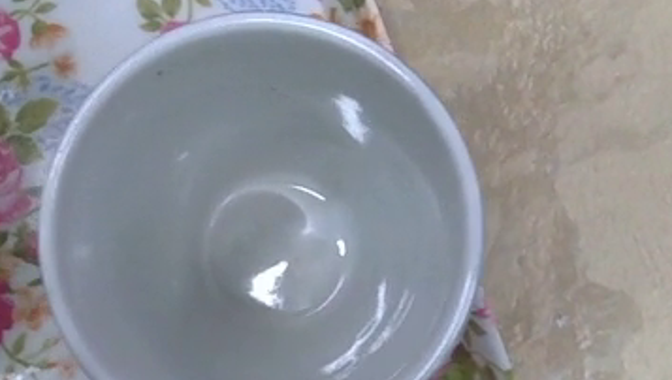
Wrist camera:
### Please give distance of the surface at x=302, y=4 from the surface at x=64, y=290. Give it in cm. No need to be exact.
12 cm

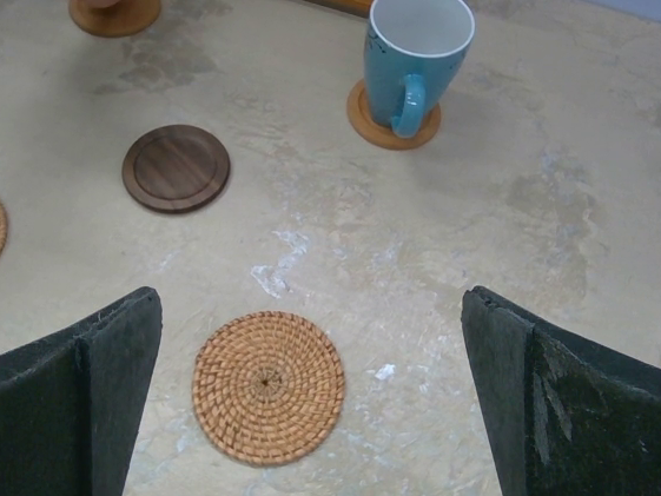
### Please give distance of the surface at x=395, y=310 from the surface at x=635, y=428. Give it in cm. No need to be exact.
33 cm

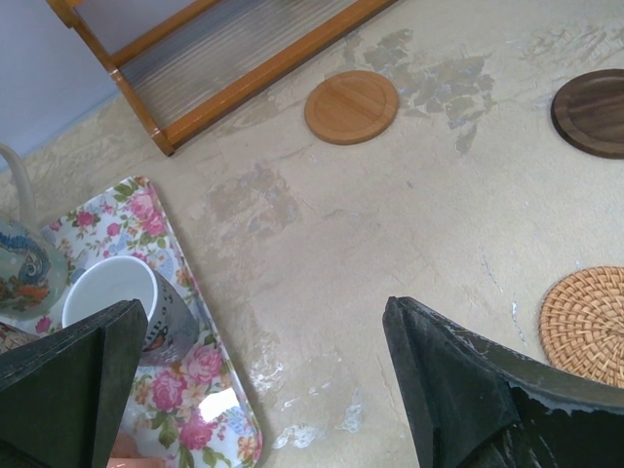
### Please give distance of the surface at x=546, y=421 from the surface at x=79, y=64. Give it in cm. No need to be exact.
57 cm

